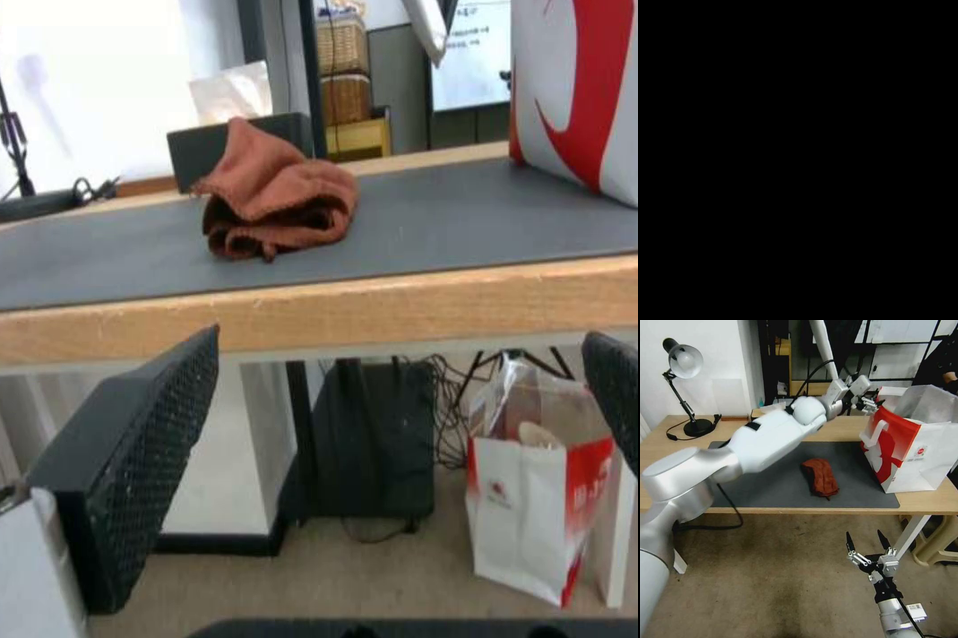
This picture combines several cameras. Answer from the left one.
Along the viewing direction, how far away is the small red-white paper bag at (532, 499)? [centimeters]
89.0
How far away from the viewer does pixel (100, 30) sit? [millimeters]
916
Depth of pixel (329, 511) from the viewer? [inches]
47.1
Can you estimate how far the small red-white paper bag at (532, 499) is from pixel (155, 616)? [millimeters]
924
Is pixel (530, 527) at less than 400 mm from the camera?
nope
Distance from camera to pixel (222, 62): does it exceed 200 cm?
nope
